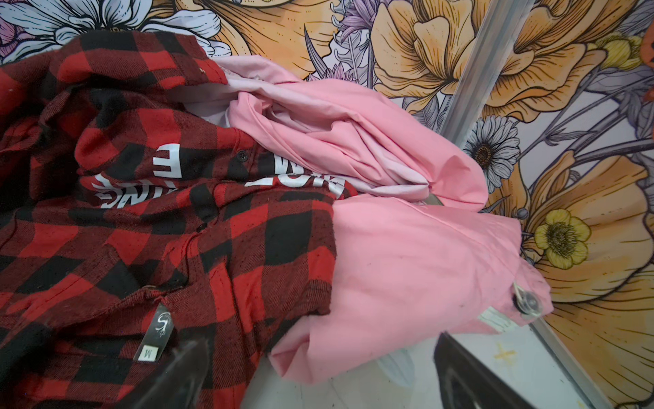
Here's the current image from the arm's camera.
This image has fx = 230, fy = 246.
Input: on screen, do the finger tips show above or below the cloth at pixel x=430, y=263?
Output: The finger tips appear below the cloth at pixel x=430, y=263 in the image.
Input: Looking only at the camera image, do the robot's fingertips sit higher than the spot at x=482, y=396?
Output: Yes.
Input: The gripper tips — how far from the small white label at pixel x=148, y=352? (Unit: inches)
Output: Around 5.9 in, I'd say.
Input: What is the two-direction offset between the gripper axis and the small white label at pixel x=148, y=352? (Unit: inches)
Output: You'd move 4.9 in to the left and 2.8 in down.
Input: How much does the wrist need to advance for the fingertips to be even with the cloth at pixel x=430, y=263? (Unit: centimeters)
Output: 7.5 cm from the fingertips.
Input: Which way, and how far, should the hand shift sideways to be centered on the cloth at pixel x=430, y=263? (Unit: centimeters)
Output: Looks like 8.4 cm to the right.
